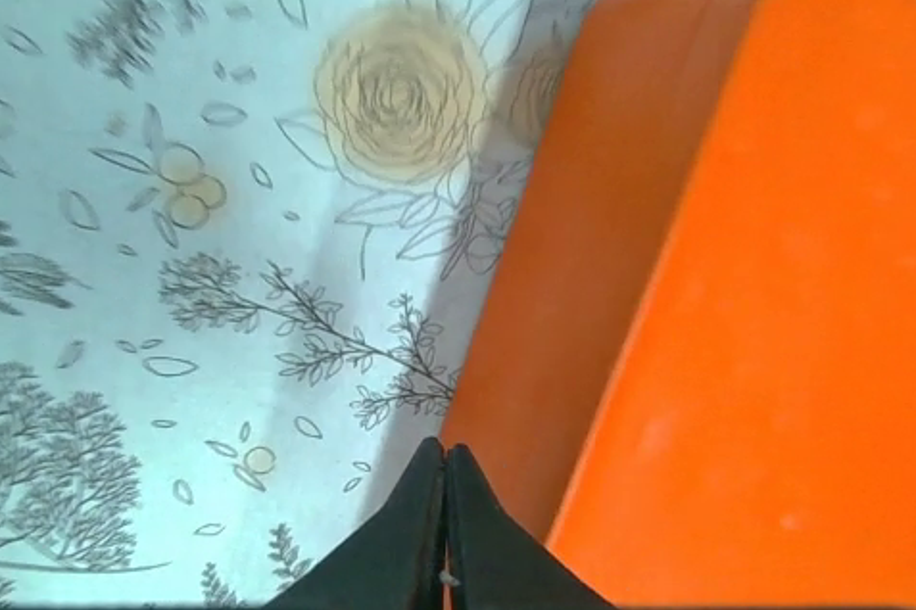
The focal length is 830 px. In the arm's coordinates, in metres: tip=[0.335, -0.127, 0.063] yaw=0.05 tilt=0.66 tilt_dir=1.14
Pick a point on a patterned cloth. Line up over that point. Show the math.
Patterned cloth: pixel (87, 135)
Spot straight below the gripper: (371, 362)
Offset right in the image ~ -0.058 m
Offset up in the image ~ 0.056 m
Image right, in the arm's axes = (cos(yaw), sin(yaw)) = (cos(0.05), sin(0.05)) = (0.999, 0.050)
Image up, in the arm's axes = (-sin(yaw), cos(yaw)) = (-0.050, 0.999)
Move = offset right * image right + offset up * image up = -0.058 * (0.999, 0.050) + 0.056 * (-0.050, 0.999) = (-0.061, 0.053) m
Goal = tip + move = (0.335, -0.127) + (-0.061, 0.053) = (0.274, -0.074) m
Distance to move = sqrt((-0.061)**2 + 0.053**2) = 0.081 m
Lined up to begin with (within 0.02 m)? 0.081 >= 0.02, so no
